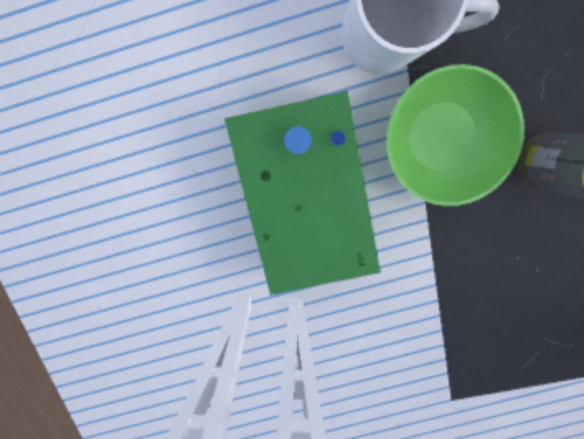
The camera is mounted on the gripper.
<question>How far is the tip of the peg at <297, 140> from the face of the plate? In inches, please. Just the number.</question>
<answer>0.6</answer>
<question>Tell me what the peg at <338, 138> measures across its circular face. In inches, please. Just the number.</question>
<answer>0.4</answer>
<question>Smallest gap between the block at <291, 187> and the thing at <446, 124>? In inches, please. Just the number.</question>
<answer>1.1</answer>
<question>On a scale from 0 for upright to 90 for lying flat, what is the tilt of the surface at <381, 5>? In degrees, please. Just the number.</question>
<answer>90</answer>
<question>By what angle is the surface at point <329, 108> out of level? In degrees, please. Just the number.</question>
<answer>0</answer>
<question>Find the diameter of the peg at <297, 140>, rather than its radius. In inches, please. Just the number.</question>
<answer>0.8</answer>
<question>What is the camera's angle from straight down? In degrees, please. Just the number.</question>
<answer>14</answer>
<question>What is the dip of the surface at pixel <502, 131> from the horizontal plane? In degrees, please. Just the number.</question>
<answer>57</answer>
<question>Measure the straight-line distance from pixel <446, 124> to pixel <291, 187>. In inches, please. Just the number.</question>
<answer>6.5</answer>
